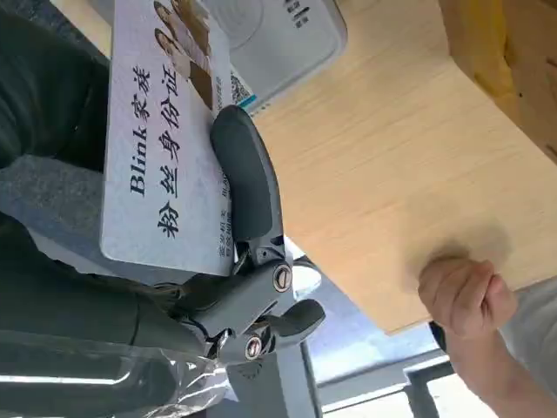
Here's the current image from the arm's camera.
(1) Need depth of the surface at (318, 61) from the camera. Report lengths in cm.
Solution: 18.9 cm
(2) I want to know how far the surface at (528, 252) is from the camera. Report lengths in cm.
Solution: 44.3 cm
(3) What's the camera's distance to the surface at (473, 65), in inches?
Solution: 8.1 in
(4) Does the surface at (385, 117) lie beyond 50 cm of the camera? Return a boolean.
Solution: false
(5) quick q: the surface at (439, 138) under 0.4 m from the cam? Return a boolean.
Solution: true
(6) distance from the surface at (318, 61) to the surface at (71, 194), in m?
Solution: 1.265 m
